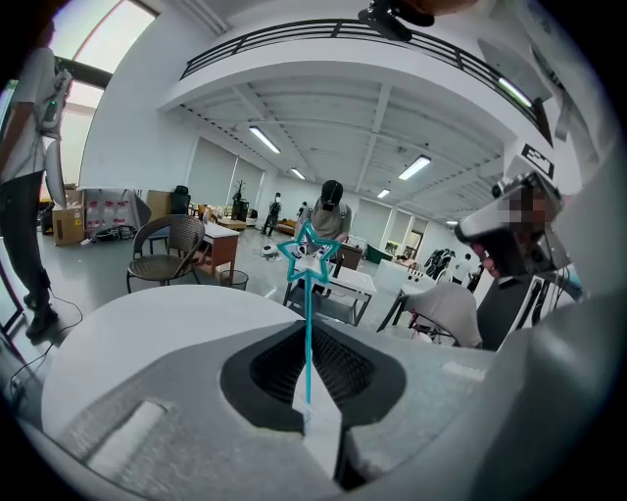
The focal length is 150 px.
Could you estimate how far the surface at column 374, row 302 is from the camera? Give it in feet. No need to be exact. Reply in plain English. Estimated at 9 feet.
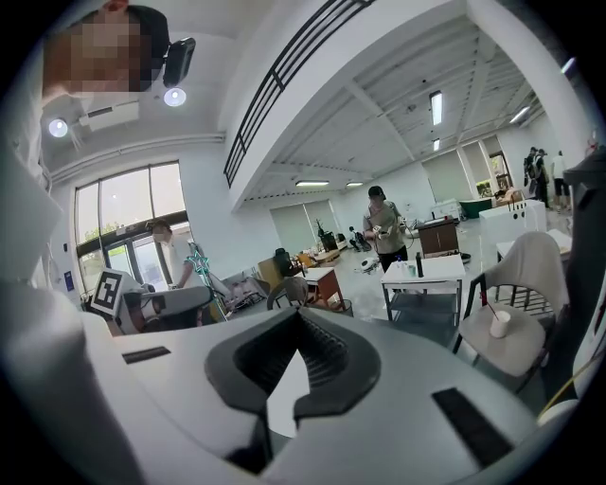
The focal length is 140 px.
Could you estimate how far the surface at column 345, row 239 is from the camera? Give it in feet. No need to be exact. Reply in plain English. Estimated at 19 feet.
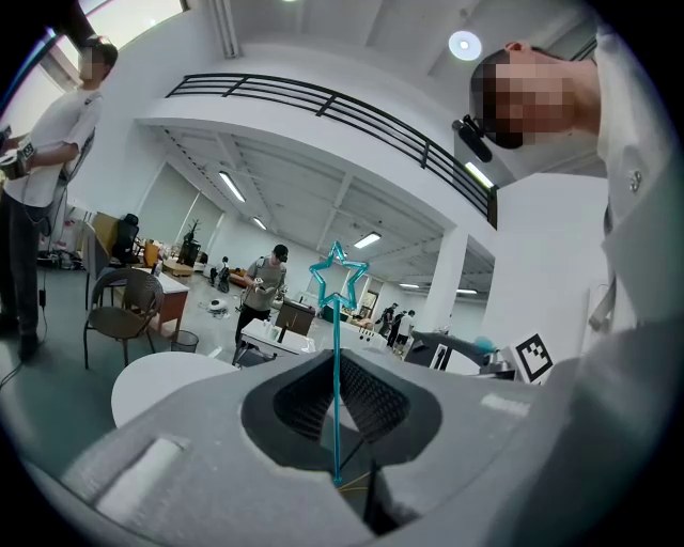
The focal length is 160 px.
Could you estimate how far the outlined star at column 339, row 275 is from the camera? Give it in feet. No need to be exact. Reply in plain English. Estimated at 16 feet.
